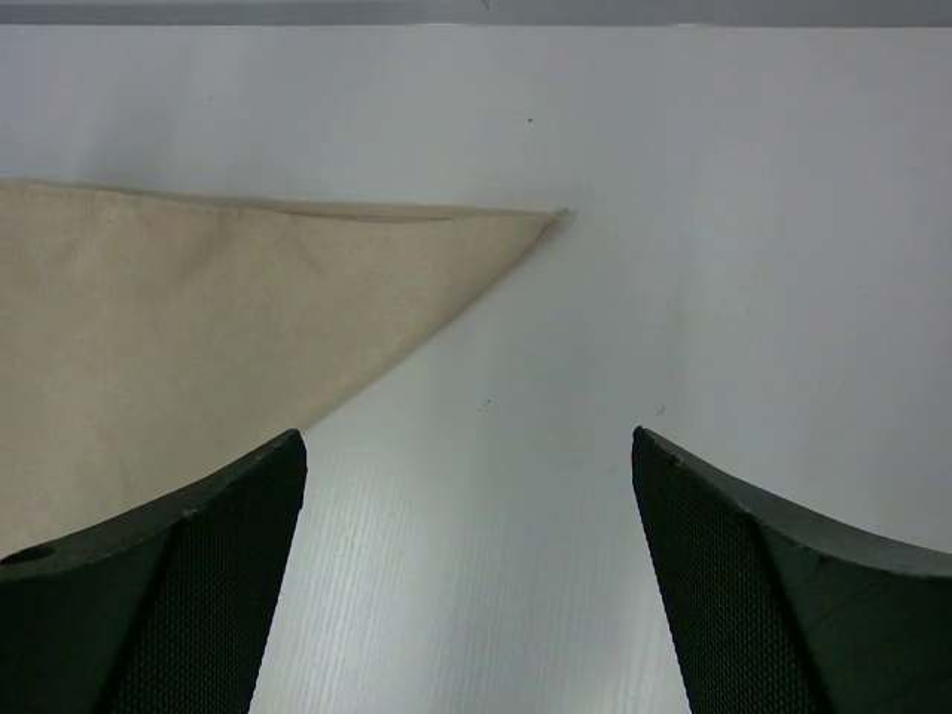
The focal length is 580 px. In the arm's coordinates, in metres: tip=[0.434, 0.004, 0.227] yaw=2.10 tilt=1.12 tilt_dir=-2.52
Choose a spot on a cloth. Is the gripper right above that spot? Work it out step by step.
Cloth: pixel (180, 327)
Going straight down, the gripper lands at: (535, 477)
Error right in the picture ≈ -0.254 m
Error up in the picture ≈ 0.112 m
Picture right, in the arm's axes = (cos(yaw), sin(yaw)) = (cos(2.10), sin(2.10)) = (-0.505, 0.863)
Picture up, in the arm's axes = (-sin(yaw), cos(yaw)) = (-0.863, -0.505)
Move = error right × picture right + error up × picture up = -0.254 × (-0.505, 0.863) + 0.112 × (-0.863, -0.505) = (0.032, -0.276) m
Goal = tip + move = (0.434, 0.004) + (0.032, -0.276) = (0.466, -0.272) m
Distance to move = √(0.032² + (-0.276)²) = 0.278 m
Lined up (within 0.02 m)? 0.278 ≥ 0.02, so no
